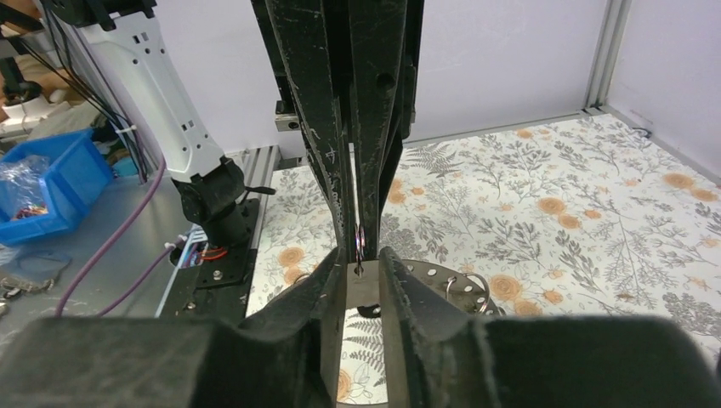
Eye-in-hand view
The camera sees the point at [290, 243] at a depth of 58.3 cm.
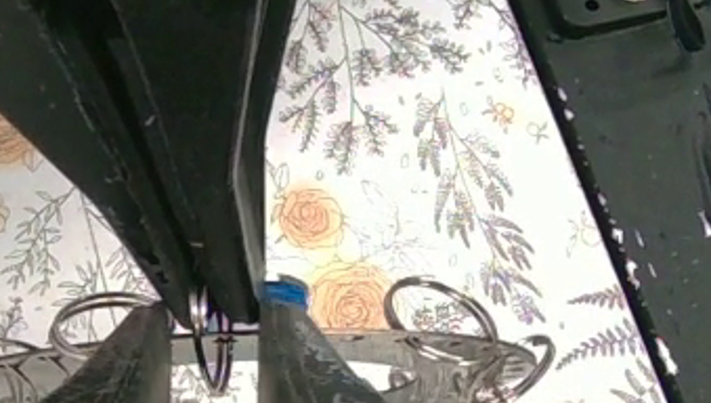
The camera sees the point at [70, 192] at a depth of 37.3 cm.
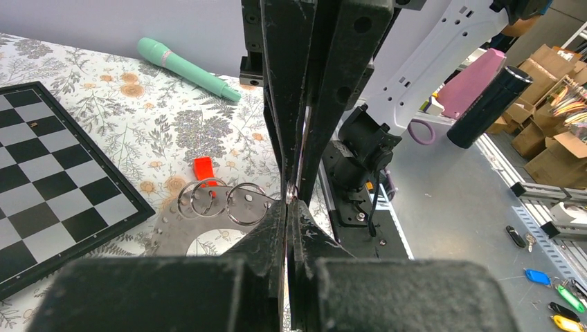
The camera sees the point at [108, 100] at a depth of 51.8 cm.
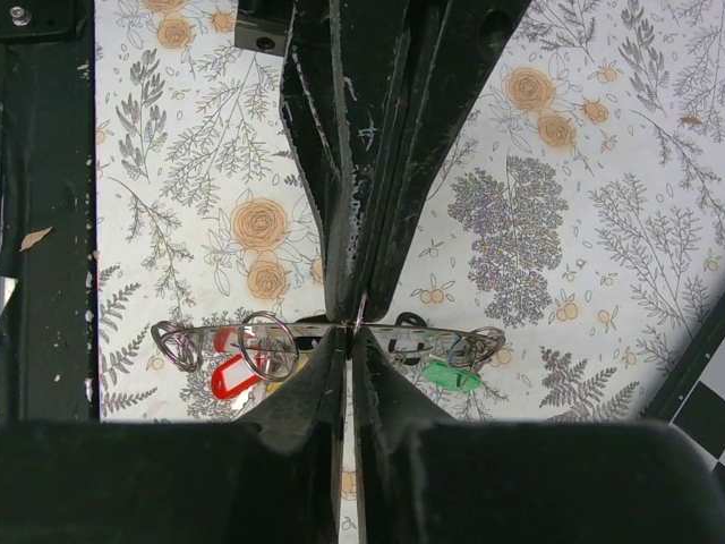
The camera sees the point at [536, 349] at a depth of 34.0 cm.
